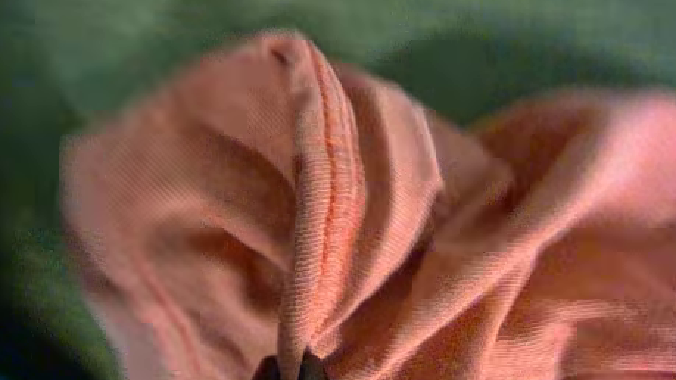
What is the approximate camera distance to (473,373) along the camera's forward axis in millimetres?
121

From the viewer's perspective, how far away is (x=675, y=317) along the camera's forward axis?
5.15 inches

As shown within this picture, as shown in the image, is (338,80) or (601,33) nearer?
(338,80)

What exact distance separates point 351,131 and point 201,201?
1.54 inches

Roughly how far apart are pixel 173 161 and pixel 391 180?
52 mm

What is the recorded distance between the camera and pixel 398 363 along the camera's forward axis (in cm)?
11.9

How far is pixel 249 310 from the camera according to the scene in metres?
0.114

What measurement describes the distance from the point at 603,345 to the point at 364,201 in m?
0.078

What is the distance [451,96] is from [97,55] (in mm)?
93

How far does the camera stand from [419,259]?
12.3 cm

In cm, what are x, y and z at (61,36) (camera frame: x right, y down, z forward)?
(-6.9, -3.8, 11.4)

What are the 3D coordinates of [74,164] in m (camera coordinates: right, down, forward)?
(-0.065, -0.006, 0.113)

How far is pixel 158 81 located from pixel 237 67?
0.075ft

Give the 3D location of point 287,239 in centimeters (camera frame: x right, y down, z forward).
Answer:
(-1.2, 1.2, 11.1)

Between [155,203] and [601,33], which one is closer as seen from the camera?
[155,203]

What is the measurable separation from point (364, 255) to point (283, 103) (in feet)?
0.131

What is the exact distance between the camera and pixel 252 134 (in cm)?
11.4

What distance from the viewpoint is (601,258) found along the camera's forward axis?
13.4 centimetres

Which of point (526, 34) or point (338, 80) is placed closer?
point (338, 80)

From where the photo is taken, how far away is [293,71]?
0.110 metres

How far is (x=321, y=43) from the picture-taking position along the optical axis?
0.415 ft
